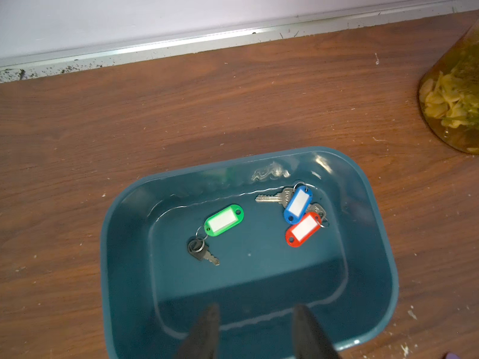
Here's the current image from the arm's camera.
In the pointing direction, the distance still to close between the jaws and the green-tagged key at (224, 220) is 5.1 in.
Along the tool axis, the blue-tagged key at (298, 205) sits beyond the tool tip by 5.7 in.
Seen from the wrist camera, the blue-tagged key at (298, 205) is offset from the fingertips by 2.2 in right.
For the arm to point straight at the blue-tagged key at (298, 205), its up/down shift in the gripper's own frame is 1.3 in down.
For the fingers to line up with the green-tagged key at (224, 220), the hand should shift 1.2 in left.
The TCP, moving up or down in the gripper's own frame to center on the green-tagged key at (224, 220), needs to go 1.6 in down.
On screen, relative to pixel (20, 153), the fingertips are lower.
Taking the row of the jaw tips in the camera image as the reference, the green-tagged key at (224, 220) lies above it.
